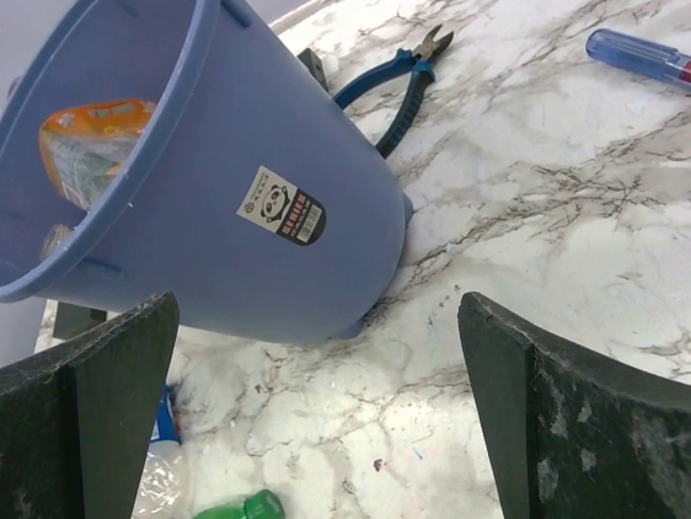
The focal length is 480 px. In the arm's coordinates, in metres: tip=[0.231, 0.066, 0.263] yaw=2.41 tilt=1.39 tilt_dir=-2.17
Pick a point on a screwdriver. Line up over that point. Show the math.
Screwdriver: pixel (658, 60)
Spot straight below the gripper: (536, 406)
Offset right in the picture ≈ 0.138 m
Offset up in the picture ≈ 0.225 m
Picture right, in the arm's axes = (cos(yaw), sin(yaw)) = (cos(2.41), sin(2.41)) = (-0.744, 0.668)
Picture up, in the arm's axes = (-sin(yaw), cos(yaw)) = (-0.668, -0.744)
Move = offset right * picture right + offset up * picture up = 0.138 * (-0.744, 0.668) + 0.225 * (-0.668, -0.744) = (-0.253, -0.075) m
Target = tip + move = (0.231, 0.066) + (-0.253, -0.075) = (-0.022, -0.009) m
Distance to move = sqrt((-0.253)^2 + (-0.075)^2) = 0.264 m
Already lined up (within 0.02 m)? 0.264 >= 0.02, so no
